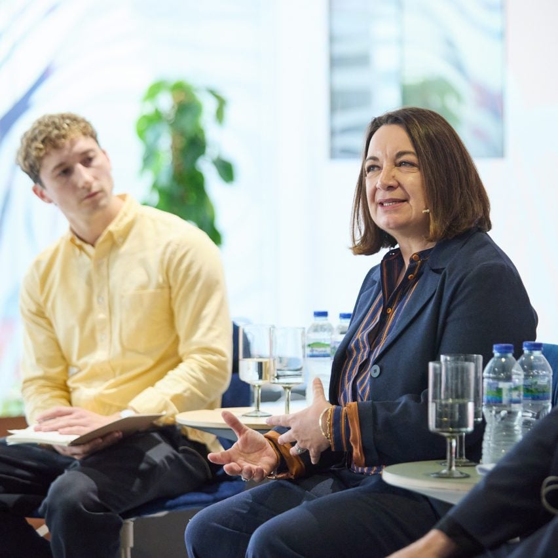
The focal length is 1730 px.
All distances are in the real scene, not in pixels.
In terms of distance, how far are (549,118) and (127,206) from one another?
426cm

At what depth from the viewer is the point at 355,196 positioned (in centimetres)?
483

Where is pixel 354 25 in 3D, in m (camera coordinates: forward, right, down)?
(10.57, 0.46, -1.55)

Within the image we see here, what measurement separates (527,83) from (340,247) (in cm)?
158

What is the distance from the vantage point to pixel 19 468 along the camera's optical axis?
5.57m

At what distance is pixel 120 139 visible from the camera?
36.3ft

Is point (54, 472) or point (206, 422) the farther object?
point (54, 472)

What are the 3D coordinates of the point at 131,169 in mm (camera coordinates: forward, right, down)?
(11078, -947, -699)

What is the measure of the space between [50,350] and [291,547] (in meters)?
2.80

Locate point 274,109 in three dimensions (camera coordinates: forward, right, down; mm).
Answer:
(11031, -31, -1085)

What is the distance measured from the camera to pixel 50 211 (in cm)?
1088

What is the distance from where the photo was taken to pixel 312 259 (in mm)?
10812

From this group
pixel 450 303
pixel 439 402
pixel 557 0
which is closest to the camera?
pixel 439 402

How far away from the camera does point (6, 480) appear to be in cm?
551

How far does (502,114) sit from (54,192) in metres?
4.69

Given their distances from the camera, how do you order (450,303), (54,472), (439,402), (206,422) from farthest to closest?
(54,472), (206,422), (450,303), (439,402)

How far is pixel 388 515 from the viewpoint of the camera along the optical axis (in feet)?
12.0

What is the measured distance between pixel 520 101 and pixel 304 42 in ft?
4.74

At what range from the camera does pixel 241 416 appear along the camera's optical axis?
16.8 feet

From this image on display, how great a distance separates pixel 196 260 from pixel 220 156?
14.6 ft

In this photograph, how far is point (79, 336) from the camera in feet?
20.0

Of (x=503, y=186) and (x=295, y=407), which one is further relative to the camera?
(x=503, y=186)
